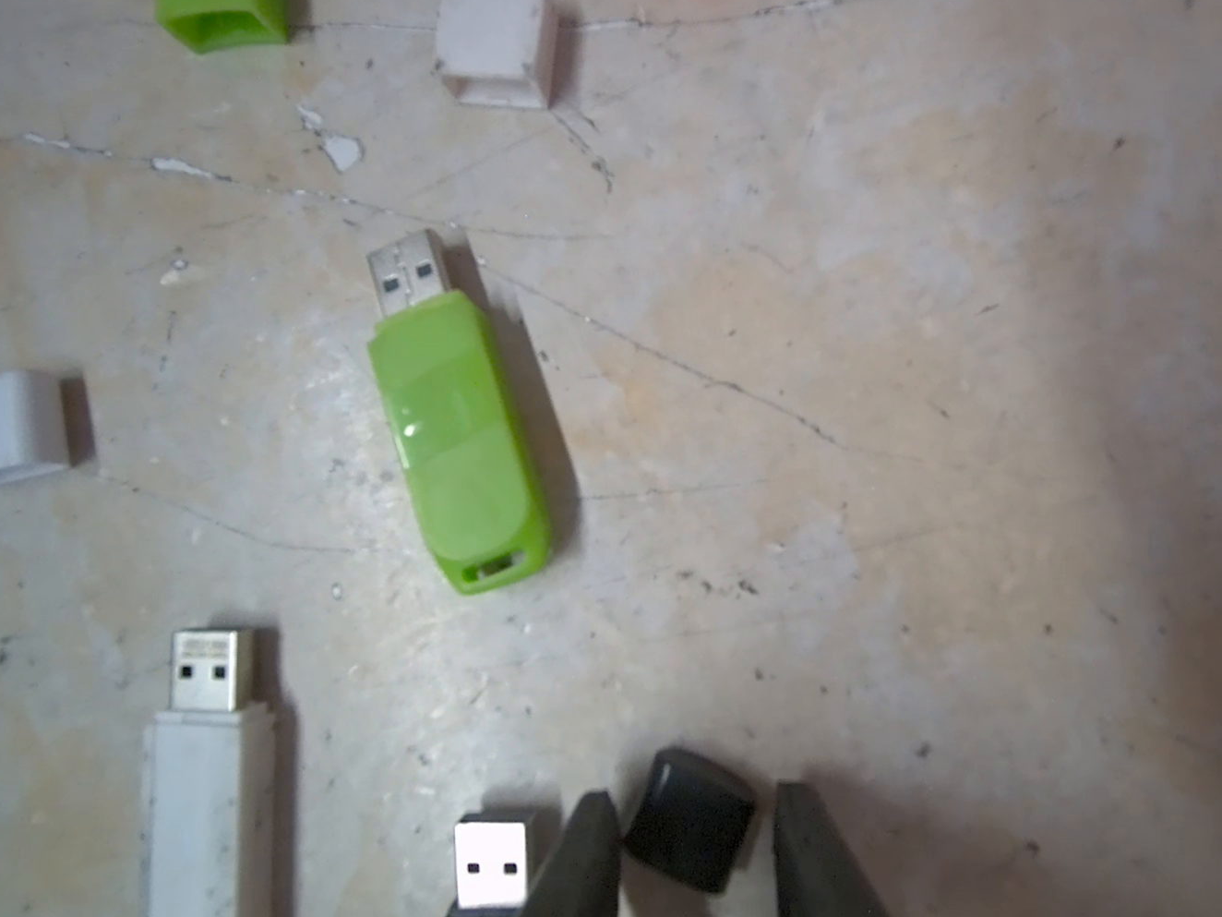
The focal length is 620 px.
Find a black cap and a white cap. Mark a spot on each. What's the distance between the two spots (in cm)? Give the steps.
Black cap: at (688, 830), depth: about 9.5 cm
White cap: at (497, 42), depth: about 10.2 cm
Gap in the image plane: about 12.2 cm
Depth gap = 10.2 - 9.5 = 0.7 cm
Distance = sqrt(gap in the image plane^2 + depth gap^2) = sqrt(12.2^2 + 0.7^2) = 12.2 cm
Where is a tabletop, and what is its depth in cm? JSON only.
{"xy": [1044, 424], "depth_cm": 9.9}
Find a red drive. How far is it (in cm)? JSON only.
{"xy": [481, 910], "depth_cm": 9.7}
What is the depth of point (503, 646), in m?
0.105
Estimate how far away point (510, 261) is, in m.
0.108
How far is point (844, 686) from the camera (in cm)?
10.0
